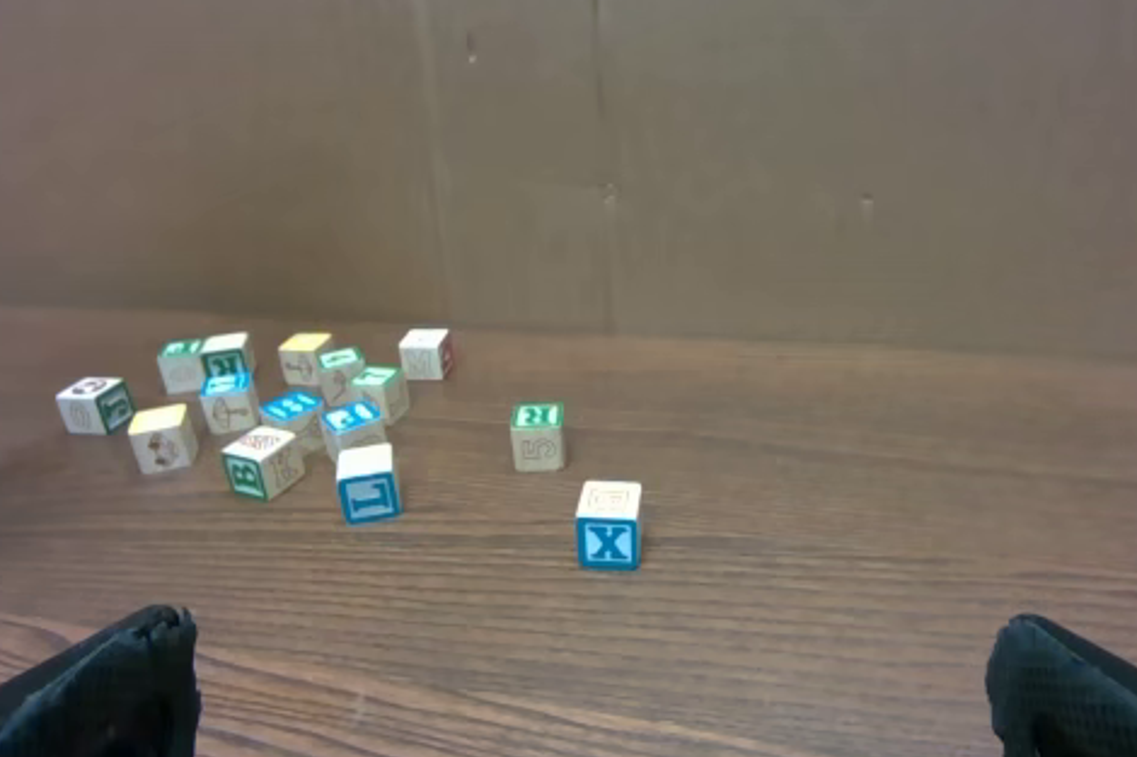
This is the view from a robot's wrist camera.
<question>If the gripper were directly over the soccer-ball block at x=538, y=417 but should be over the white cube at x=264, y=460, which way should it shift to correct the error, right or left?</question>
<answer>left</answer>
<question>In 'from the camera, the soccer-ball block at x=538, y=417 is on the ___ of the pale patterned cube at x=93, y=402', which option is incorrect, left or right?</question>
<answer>left</answer>
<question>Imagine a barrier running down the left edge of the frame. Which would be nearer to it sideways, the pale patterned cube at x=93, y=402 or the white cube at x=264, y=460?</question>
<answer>the pale patterned cube</answer>
